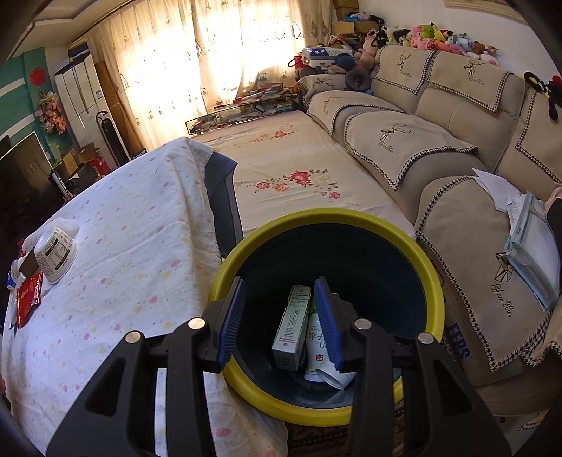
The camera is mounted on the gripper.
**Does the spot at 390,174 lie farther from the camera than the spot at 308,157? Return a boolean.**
False

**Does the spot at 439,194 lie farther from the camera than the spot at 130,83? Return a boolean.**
False

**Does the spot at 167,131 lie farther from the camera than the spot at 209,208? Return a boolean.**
True

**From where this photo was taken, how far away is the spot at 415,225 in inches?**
29.2 inches

